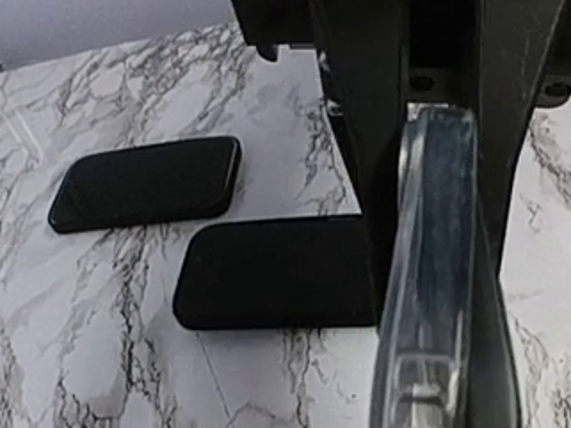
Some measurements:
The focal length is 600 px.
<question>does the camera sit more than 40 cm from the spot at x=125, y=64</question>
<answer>yes</answer>
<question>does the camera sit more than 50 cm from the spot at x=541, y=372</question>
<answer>no</answer>
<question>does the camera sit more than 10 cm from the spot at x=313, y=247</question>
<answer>yes</answer>
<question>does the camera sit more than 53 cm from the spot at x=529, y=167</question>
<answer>no</answer>
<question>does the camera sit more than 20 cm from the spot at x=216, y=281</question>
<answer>yes</answer>
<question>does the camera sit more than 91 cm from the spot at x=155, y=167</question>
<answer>no</answer>
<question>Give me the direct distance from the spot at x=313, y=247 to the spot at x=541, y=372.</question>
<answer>15.0 cm</answer>
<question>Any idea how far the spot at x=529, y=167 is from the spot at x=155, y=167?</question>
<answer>27.0 cm</answer>
